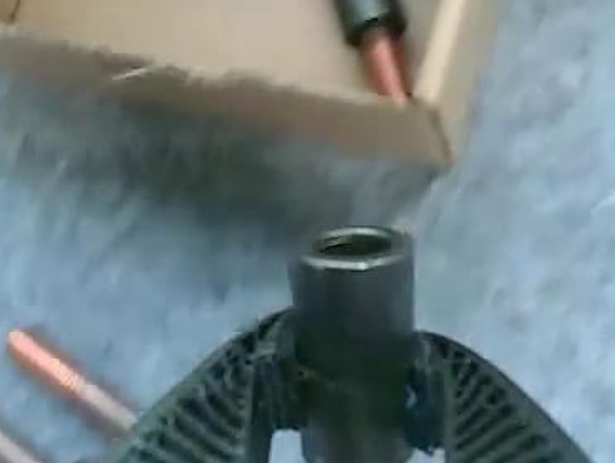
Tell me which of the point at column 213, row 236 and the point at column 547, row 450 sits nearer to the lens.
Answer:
point at column 547, row 450
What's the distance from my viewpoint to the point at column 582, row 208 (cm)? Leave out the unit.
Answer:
18.4
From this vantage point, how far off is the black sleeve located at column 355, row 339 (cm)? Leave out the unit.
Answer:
10.8
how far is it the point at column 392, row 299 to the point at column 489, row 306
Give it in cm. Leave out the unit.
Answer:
8.7
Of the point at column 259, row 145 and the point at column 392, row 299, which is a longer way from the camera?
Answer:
point at column 259, row 145
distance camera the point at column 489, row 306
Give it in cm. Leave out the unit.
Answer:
18.7
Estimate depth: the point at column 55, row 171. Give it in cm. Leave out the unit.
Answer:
23.1
